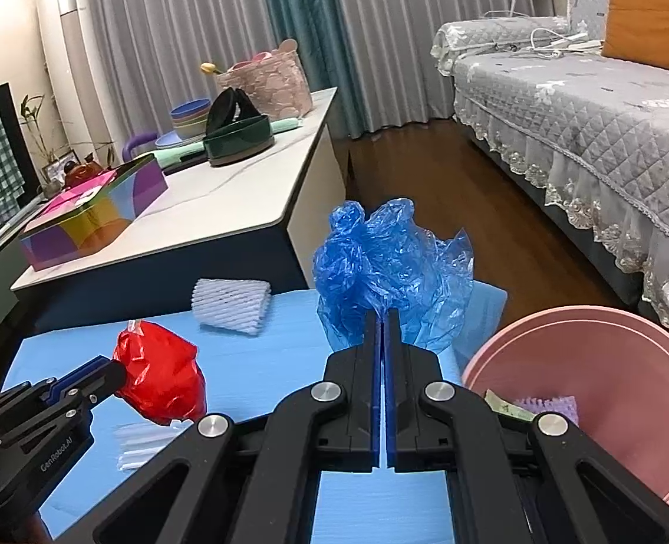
[request] Give me the range from the camera to the surface at <630, 286>. (Unit: centimetres) Round it.
[reply] 50 centimeters from the camera.
[request] Depth to the surface at <74, 186>, please. (Unit: centimetres) Round it.
[reply] The depth is 56 centimeters.
[request] Out of the surface at <530, 48> and the surface at <359, 422>, which is closer in?
[reply] Going with the surface at <359, 422>.
[request] How far off is the surface at <74, 186> from the surface at <530, 48> (centimetres)? Round it.
[reply] About 175 centimeters, straight-line.
